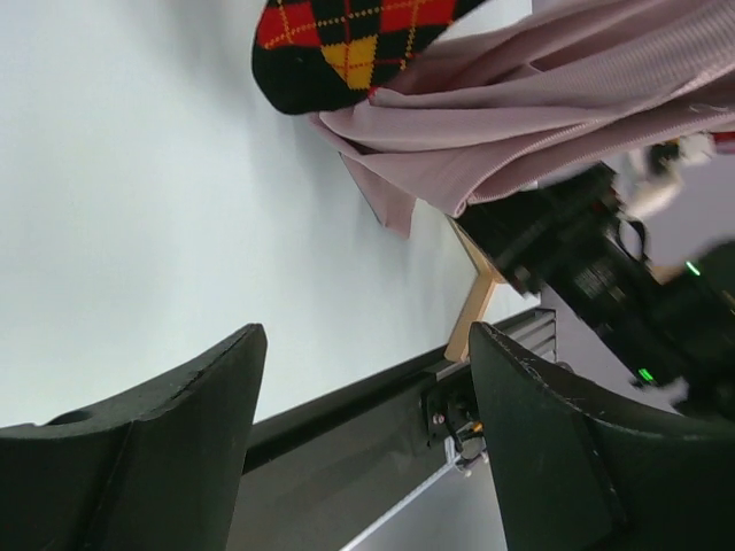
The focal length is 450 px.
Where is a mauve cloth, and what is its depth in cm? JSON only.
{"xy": [586, 80], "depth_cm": 22.9}
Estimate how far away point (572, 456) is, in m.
0.07
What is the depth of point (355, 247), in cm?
41.1
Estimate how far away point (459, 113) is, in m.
0.27
